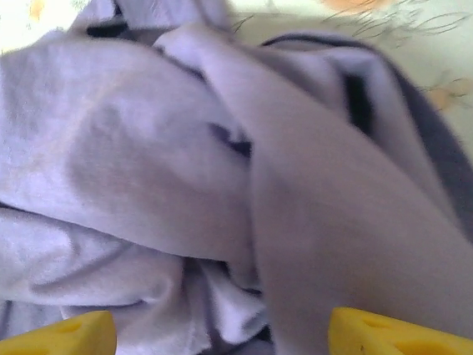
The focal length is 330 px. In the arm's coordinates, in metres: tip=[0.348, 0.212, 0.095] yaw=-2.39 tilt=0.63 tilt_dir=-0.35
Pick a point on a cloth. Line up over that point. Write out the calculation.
Cloth: pixel (201, 185)
Where the gripper would land: (245, 304)
Error right in the picture ≈ -0.015 m
Error up in the picture ≈ 0.044 m
Picture right, in the arm's axes = (cos(yaw), sin(yaw)) = (cos(-2.39), sin(-2.39)) = (-0.731, -0.683)
Picture up, in the arm's axes = (-sin(yaw), cos(yaw)) = (0.683, -0.731)
Move = error right × picture right + error up × picture up = -0.015 × (-0.731, -0.683) + 0.044 × (0.683, -0.731) = (0.041, -0.022) m
New position = tip + move = (0.348, 0.212) + (0.041, -0.022) = (0.389, 0.190) m
Length of the move = √(0.041² + (-0.022)²) = 0.047 m
Already lined up (within 0.02 m)? 0.047 ≥ 0.02, so no
